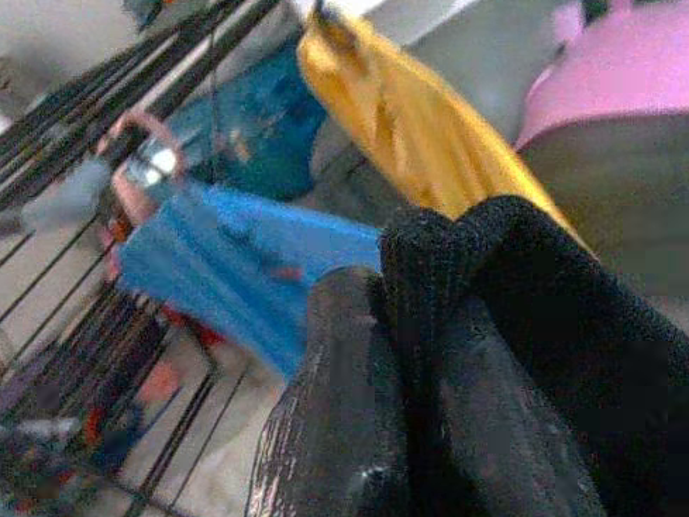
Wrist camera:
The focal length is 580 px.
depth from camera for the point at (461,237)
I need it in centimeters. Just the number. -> 7.3
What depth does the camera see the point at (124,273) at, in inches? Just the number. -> 24.1
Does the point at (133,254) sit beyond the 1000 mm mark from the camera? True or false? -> False.
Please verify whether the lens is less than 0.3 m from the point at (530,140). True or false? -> False.
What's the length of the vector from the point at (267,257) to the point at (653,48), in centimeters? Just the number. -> 71.2
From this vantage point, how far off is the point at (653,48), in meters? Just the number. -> 0.874
